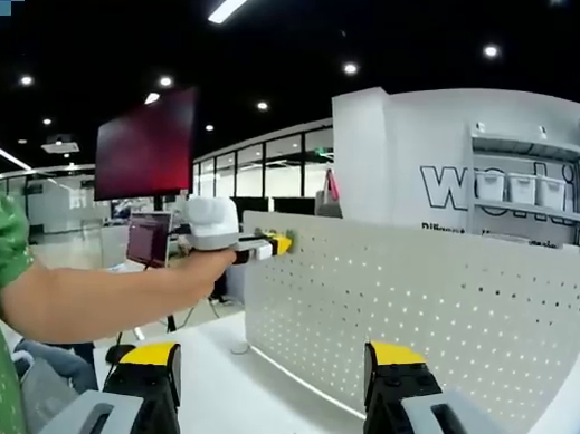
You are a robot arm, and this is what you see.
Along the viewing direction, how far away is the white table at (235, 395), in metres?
about 0.381 metres

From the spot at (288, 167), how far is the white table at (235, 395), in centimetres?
about 432.3 centimetres

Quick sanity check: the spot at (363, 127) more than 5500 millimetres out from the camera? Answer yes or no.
no

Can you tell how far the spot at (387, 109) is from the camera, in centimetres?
about 245.2 centimetres

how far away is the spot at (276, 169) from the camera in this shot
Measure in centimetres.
about 473.4 centimetres

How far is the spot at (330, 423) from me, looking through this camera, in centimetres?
about 31.1 centimetres

